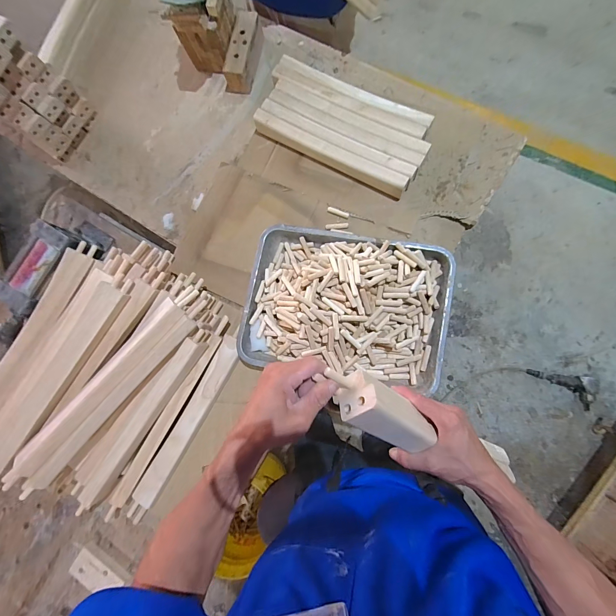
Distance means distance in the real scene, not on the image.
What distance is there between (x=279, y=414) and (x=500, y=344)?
129.7 centimetres

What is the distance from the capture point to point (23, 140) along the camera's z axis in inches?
31.34

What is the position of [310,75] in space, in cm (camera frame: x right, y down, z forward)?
(0.5, -51.3, 67.8)

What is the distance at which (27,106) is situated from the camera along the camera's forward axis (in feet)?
2.144

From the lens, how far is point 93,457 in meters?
0.572

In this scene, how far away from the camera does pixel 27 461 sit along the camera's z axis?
50.2 centimetres

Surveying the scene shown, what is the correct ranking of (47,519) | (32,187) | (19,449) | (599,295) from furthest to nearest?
(32,187) → (599,295) → (47,519) → (19,449)

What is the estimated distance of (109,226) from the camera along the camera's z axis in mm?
750

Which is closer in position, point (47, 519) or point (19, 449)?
point (19, 449)

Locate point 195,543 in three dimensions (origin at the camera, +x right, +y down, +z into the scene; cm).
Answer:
(-12.1, 25.2, 32.7)

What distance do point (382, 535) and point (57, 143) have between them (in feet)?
3.296

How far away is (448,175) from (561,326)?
1033 mm

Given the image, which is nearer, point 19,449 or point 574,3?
point 19,449

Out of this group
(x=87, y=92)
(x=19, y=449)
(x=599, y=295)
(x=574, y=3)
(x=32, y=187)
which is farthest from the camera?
(x=32, y=187)

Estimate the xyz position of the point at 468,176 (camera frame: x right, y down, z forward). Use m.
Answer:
(0.340, -0.279, 0.648)

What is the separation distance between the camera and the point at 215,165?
72.7 cm

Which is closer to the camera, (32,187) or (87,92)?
(87,92)

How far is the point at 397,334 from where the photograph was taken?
589mm

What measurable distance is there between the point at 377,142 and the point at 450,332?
970mm

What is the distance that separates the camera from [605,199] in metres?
1.302

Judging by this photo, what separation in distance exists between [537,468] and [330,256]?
1.349 meters

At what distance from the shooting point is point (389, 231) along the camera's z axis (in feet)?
2.150

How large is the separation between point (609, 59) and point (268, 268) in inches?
72.90
